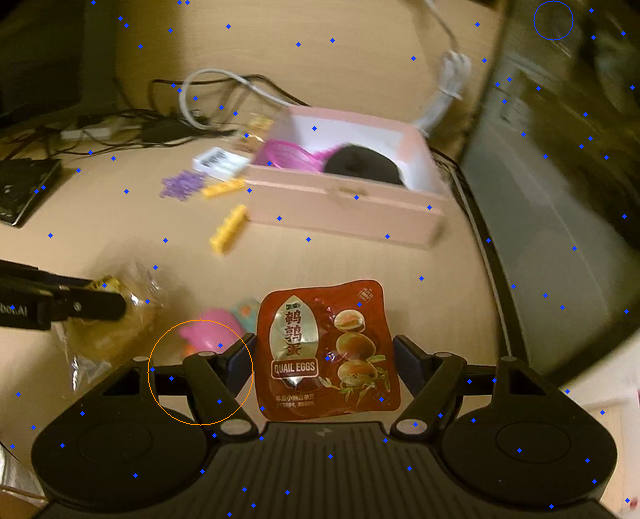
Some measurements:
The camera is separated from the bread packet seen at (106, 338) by 16 cm.
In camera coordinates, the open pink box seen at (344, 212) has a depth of 29 cm.
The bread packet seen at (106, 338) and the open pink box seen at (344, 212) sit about 23 cm from each other.
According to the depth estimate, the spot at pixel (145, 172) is 36 cm from the camera.
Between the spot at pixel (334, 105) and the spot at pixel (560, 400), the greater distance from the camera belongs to the spot at pixel (334, 105).
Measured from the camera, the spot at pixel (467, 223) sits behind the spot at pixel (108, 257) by 10 cm.
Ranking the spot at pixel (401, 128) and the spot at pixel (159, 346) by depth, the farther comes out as the spot at pixel (401, 128).
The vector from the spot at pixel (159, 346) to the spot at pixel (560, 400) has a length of 25 cm.
